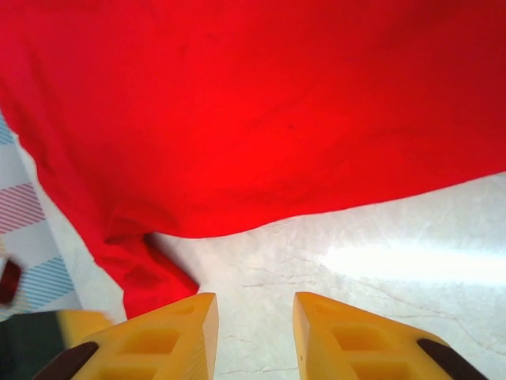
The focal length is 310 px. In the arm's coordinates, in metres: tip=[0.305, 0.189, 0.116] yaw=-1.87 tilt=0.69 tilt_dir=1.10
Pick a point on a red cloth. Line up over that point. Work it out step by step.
Red cloth: pixel (192, 118)
Going straight down, the gripper lands at: (373, 204)
Error right in the image ≈ -0.139 m
Error up in the image ≈ 0.037 m
Image right, in the arm's axes = (cos(yaw), sin(yaw)) = (cos(-1.87), sin(-1.87)) = (-0.295, -0.956)
Image up, in the arm's axes = (-sin(yaw), cos(yaw)) = (0.956, -0.295)
Move = error right * image right + error up * image up = -0.139 * (-0.295, -0.956) + 0.037 * (0.956, -0.295) = (0.076, 0.122) m
Target = tip + move = (0.305, 0.189) + (0.076, 0.122) = (0.381, 0.311) m
Distance to move = sqrt(0.076^2 + 0.122^2) = 0.144 m
Already lined up (within 0.02 m)? 0.144 >= 0.02, so no
